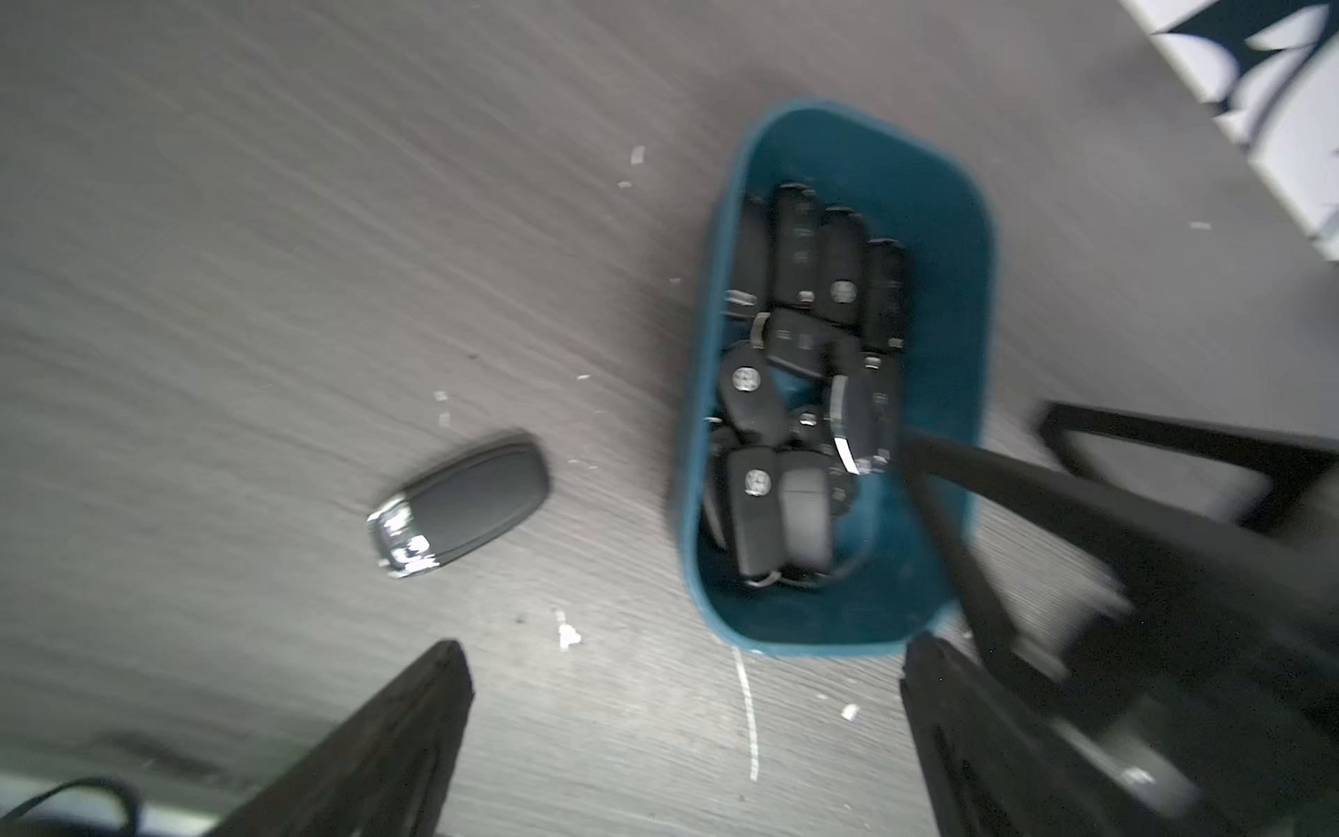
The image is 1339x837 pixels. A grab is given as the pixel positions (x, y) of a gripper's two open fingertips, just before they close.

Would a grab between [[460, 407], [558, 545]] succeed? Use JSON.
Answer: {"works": true}

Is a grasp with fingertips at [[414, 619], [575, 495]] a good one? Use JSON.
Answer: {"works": false, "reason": "slips"}

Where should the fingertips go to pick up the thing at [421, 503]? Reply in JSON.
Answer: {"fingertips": [[438, 444], [494, 561]]}

